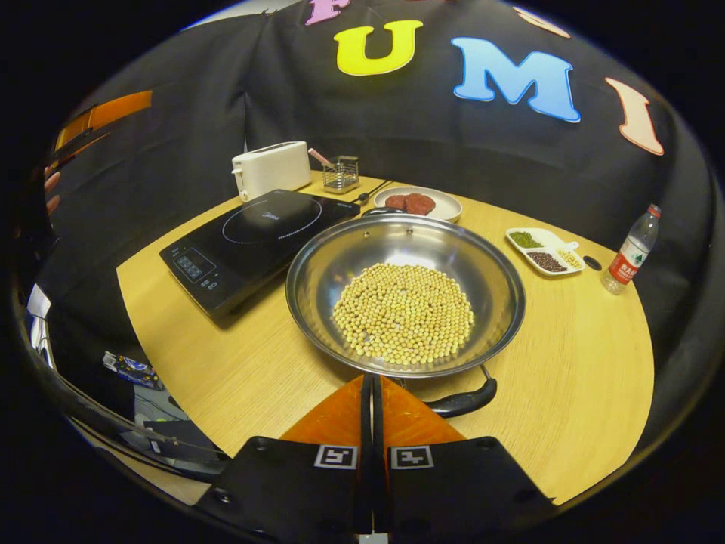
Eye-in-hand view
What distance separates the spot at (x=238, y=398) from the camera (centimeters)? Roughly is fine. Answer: 20 cm
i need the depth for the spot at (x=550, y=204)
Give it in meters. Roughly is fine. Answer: 0.51 m
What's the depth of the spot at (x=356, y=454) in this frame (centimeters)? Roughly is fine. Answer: 6 cm
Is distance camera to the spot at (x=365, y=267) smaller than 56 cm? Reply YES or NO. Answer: YES
